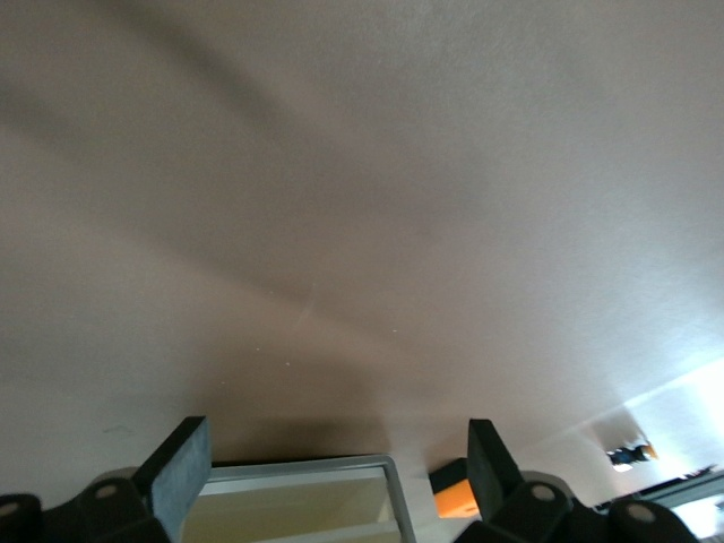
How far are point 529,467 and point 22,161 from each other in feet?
2.821

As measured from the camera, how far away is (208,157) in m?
0.221

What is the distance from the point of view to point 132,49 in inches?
7.03

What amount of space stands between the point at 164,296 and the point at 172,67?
154 mm

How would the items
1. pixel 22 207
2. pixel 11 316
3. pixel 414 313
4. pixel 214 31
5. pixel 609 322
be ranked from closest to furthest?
pixel 214 31 < pixel 22 207 < pixel 11 316 < pixel 414 313 < pixel 609 322

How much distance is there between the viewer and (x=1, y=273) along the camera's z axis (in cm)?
24.9

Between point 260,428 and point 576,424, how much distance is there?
48.3 centimetres

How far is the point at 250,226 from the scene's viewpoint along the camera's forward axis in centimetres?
26.0

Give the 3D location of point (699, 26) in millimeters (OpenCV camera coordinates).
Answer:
(169, -126, 221)

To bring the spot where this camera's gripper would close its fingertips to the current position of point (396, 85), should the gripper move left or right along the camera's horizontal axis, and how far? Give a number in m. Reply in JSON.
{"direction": "right", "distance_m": 0.025}

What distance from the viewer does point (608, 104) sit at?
244 millimetres

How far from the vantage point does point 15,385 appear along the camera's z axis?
32.7cm

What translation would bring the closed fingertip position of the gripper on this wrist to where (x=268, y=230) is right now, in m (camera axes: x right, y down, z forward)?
(-0.048, -0.090, 0.100)

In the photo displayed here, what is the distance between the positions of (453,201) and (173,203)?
164 mm

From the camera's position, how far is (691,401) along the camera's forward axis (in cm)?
69.0

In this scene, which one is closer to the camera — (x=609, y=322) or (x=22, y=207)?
(x=22, y=207)

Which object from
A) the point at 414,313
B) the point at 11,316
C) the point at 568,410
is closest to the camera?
the point at 11,316

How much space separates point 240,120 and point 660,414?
2.633ft

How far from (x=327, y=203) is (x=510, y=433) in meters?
0.522

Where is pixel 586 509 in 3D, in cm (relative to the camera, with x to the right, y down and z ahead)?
(5.4, 5.7, 10.5)

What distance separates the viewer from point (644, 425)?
0.742 metres

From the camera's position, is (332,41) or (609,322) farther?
(609,322)

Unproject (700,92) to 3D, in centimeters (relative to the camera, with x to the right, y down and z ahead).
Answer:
(19.3, -10.6, 25.0)

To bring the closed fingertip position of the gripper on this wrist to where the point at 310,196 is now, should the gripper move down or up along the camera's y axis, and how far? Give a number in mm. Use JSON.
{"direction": "up", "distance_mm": 108}

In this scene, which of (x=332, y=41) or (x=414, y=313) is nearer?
(x=332, y=41)

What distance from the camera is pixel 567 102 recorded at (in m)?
0.238

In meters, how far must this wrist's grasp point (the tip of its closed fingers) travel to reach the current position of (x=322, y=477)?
0.435
